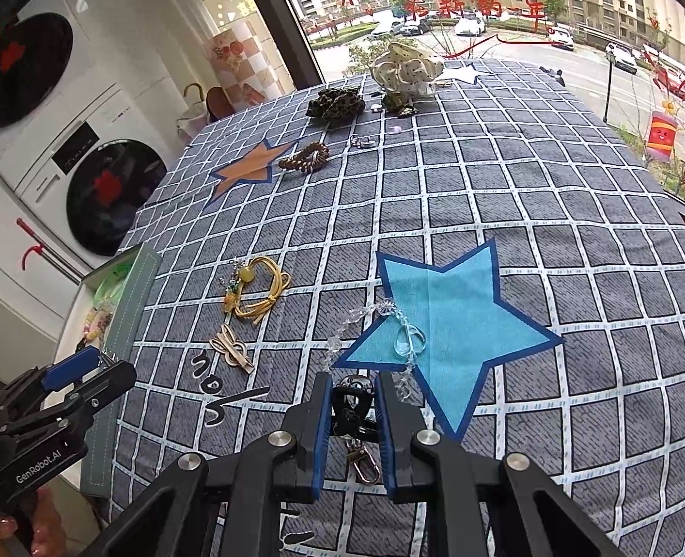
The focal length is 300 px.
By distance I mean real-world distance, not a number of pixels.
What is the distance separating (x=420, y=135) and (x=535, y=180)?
13.5 centimetres

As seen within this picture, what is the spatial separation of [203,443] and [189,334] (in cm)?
10.0

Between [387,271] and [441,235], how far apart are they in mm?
50

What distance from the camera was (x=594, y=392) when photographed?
4.41 inches

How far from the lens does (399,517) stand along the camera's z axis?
11.3 centimetres

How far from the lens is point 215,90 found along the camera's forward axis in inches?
33.65

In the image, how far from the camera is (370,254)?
0.219 m

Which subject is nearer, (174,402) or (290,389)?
(290,389)

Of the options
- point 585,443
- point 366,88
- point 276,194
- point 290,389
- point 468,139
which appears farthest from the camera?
point 366,88

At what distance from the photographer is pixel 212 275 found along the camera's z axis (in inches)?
10.62

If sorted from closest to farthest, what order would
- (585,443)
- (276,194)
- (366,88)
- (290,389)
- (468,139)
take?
(585,443) → (290,389) → (468,139) → (276,194) → (366,88)

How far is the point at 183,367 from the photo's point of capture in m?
0.216

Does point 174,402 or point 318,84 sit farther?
point 318,84

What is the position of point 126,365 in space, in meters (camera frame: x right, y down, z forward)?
(-0.135, 0.050, 0.143)

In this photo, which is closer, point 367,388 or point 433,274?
point 367,388

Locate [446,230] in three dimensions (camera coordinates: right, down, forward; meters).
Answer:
(0.076, -0.037, 0.209)

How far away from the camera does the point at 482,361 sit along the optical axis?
148 millimetres

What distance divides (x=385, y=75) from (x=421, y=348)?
1.140 ft

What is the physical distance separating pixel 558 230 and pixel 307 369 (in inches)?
8.04

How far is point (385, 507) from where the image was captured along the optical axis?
11.8cm

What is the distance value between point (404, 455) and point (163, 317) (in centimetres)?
28.0

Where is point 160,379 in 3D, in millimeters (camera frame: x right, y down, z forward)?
(-162, 85, 217)

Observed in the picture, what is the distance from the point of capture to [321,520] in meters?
0.123
